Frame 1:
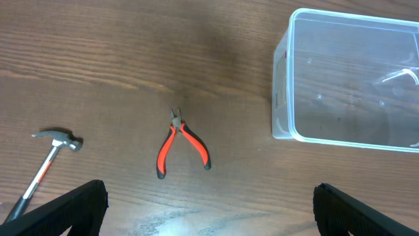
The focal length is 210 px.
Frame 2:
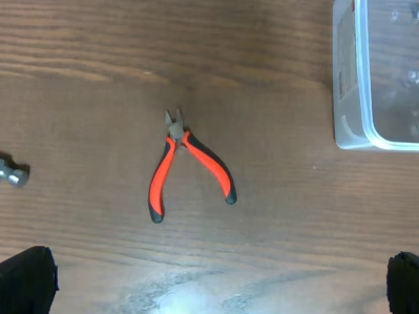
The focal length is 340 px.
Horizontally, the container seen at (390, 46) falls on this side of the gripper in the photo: right
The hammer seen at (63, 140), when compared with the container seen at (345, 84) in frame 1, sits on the left.
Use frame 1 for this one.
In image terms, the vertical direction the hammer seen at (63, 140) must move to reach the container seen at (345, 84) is up.
